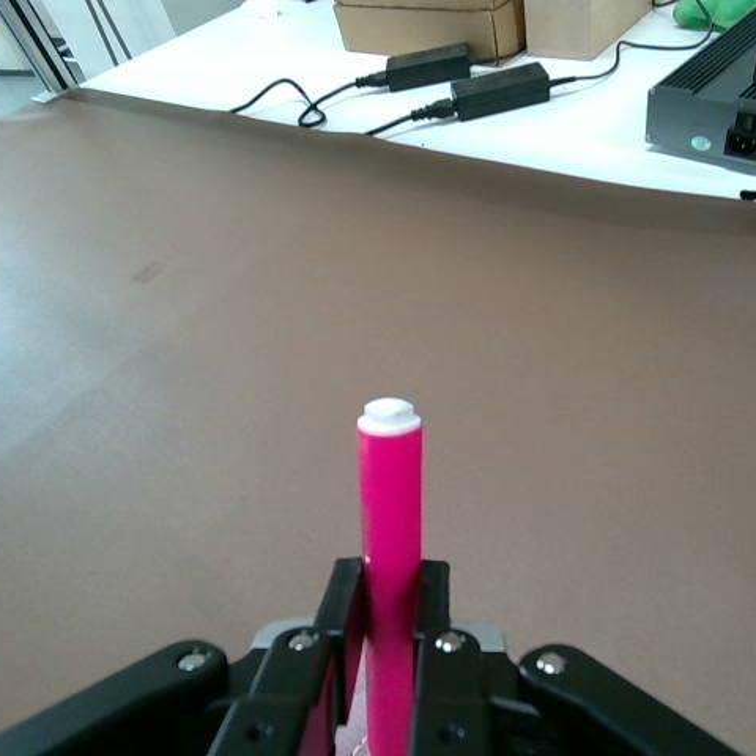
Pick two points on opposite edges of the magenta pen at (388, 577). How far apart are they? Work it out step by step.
True size ≈ 1.2 cm
Edges: (366, 577), (418, 577)
Apparent size = 418 - 366 = 52 px
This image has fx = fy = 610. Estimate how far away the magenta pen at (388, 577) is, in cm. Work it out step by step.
Distance = focal length × true size / apparent size = 610 × 1.2 / 52 = 14.1 cm
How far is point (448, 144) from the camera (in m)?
0.66
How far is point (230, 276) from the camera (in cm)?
55.3
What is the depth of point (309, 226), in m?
0.59
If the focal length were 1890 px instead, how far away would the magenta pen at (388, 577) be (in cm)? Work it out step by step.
Distance = focal length × true size / apparent size = 1890 × 1.2 / 52 = 43.6 cm
